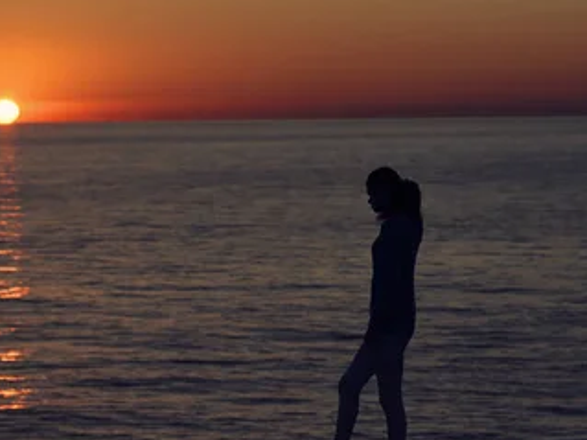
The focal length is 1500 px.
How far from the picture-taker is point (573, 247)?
75422mm

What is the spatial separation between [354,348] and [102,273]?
2576cm

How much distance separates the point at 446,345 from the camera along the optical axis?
4241 cm

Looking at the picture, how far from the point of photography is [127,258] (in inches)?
2848

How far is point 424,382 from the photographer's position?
3660cm

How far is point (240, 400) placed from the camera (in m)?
34.0

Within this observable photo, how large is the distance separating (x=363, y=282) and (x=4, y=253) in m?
25.1

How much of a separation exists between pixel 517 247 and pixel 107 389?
4347 cm

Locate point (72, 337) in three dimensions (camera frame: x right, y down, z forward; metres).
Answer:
(-6.75, 3.60, 45.46)

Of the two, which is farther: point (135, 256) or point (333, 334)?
point (135, 256)

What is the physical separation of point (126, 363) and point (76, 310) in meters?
13.1

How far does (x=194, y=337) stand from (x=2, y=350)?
5.63m

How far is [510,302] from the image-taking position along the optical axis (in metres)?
52.2

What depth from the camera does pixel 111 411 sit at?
33155mm

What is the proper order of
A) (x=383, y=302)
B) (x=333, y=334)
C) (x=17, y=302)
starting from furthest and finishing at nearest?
(x=17, y=302), (x=333, y=334), (x=383, y=302)

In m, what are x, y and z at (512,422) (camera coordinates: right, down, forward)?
(4.61, 4.27, 31.70)

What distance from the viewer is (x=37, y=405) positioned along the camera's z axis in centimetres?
3414

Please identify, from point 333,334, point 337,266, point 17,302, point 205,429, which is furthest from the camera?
point 337,266

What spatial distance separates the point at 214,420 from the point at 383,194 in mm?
20285

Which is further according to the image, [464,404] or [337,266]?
[337,266]

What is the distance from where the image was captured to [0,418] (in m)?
32.7

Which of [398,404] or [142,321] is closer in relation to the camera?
[398,404]

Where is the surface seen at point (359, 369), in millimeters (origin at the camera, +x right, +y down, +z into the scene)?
(543, 1225, 12305)
